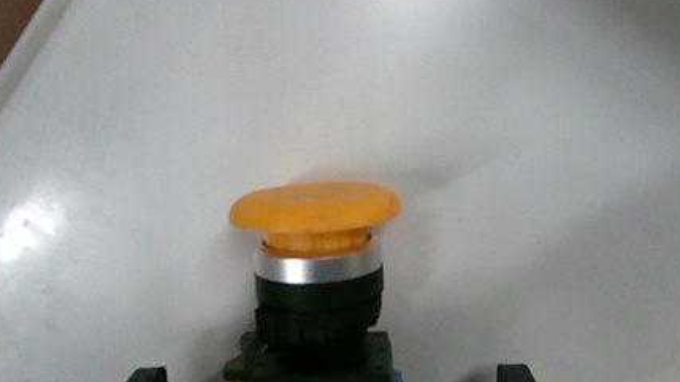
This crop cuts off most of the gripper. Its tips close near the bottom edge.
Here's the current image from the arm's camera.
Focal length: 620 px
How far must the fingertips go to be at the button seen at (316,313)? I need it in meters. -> roughly 0.045 meters
